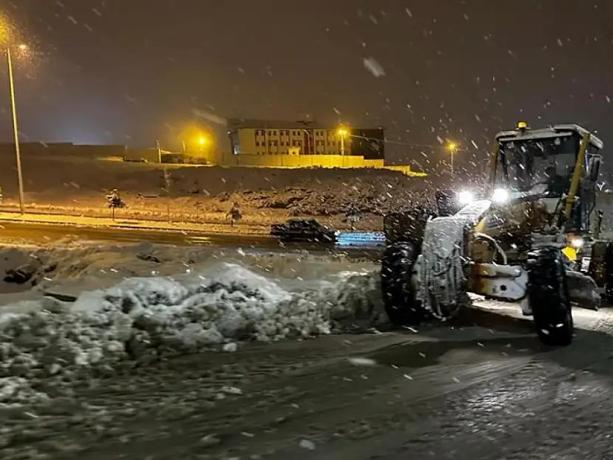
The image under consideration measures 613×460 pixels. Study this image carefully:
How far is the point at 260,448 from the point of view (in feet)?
16.8

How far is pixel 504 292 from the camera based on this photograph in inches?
339

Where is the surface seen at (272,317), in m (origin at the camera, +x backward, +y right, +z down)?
(-9.42, -0.47, 1.23)

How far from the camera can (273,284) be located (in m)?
11.2

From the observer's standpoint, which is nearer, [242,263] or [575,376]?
[575,376]

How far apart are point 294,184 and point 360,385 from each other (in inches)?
1698

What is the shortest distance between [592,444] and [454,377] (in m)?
1.95

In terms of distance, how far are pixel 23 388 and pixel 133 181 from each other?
4724cm

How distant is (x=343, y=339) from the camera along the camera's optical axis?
8895 millimetres

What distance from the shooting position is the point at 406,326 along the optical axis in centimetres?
957

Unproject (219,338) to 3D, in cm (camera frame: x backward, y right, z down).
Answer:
(-863, -112, 140)

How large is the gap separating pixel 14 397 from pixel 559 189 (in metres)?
8.37

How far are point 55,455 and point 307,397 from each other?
7.65ft

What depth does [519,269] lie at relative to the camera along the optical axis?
28.0 ft

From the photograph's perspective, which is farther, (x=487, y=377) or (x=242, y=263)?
(x=242, y=263)

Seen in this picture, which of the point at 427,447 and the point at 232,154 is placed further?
the point at 232,154

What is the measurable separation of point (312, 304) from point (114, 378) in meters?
3.69

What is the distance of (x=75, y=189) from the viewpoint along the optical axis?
4976 cm

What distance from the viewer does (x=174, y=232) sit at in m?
27.0

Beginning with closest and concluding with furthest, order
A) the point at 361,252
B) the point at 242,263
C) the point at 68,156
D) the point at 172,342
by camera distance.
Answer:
1. the point at 172,342
2. the point at 242,263
3. the point at 361,252
4. the point at 68,156

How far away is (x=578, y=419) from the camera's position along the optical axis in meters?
5.72

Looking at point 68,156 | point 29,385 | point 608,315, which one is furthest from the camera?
point 68,156

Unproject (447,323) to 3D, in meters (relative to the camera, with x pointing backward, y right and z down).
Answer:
(-9.79, 2.07, 1.38)
